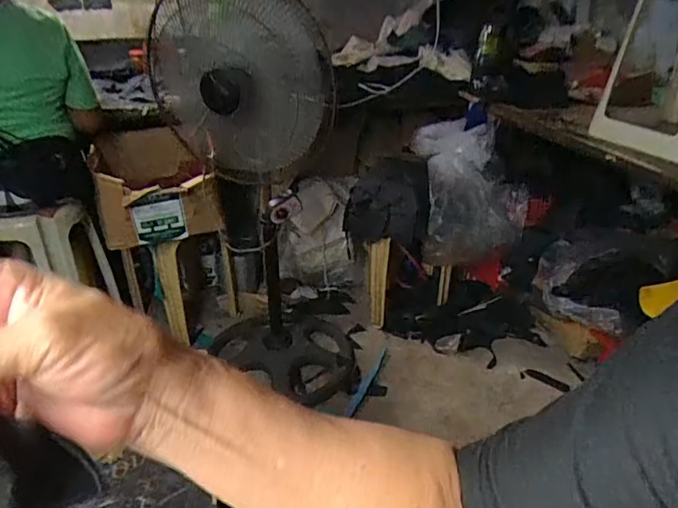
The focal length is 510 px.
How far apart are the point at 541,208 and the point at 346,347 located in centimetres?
78.0

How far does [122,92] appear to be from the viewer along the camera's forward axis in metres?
1.978

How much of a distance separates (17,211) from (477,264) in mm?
1400

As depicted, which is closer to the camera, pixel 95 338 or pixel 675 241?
pixel 95 338

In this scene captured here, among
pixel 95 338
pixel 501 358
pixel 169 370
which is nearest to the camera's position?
pixel 95 338

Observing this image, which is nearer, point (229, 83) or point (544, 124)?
point (229, 83)

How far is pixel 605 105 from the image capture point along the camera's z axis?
116.5 centimetres

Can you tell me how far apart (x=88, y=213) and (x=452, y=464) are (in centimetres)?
149.8

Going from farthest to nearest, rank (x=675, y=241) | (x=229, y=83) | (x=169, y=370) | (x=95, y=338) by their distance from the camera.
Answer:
(x=675, y=241)
(x=229, y=83)
(x=169, y=370)
(x=95, y=338)

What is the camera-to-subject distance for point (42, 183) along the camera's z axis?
54.76 inches

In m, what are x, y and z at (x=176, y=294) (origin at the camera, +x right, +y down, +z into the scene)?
(-0.552, 0.136, 1.744)

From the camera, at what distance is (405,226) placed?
66.95 inches

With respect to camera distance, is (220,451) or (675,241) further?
(675,241)

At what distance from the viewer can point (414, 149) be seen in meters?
1.704

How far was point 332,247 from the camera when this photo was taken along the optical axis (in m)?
1.875

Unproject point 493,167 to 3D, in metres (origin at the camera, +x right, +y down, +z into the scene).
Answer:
(0.507, -0.285, 1.682)

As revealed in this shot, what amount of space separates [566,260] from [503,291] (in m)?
0.243

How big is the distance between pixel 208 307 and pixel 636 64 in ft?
5.069

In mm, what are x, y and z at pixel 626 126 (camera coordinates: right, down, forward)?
(654, -290, 1170)

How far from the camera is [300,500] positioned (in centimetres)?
26.2

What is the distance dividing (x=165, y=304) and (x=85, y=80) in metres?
0.735

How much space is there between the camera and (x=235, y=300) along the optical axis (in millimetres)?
1930

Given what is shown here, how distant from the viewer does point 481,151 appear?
5.348 ft
